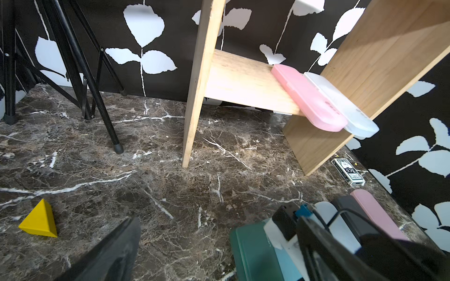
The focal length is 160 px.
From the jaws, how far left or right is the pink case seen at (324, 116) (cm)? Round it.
right by 18

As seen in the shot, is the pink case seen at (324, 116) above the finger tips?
yes

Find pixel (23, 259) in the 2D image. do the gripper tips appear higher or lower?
higher

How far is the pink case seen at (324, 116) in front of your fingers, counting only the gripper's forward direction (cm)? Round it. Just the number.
19

